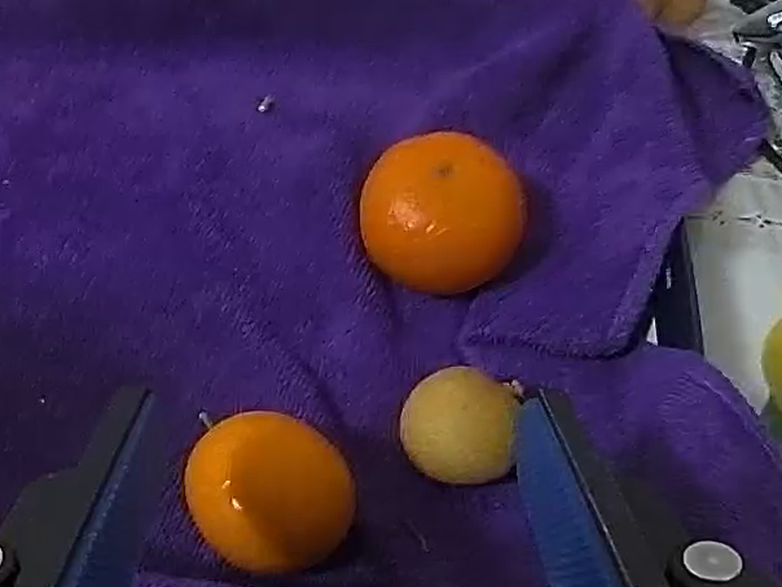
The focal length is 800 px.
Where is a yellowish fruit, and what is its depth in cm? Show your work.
Location: (460, 425)
Endpoints: (449, 485), (465, 367)
Apparent span = sqrt((465 - 449)^2 + (485 - 367)^2) = 119 px
Real span ≈ 2.4 cm
Distance = focal length * real span / apparent span = 800 * 2.4 / 119 = 16.1 cm
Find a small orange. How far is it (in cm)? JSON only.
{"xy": [269, 490], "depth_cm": 13.7}
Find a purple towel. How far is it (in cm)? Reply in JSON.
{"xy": [134, 99], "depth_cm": 26.5}
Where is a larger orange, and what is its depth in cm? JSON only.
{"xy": [440, 211], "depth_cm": 18.4}
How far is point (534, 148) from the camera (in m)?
0.229
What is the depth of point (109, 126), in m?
0.255
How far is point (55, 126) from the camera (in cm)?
25.7
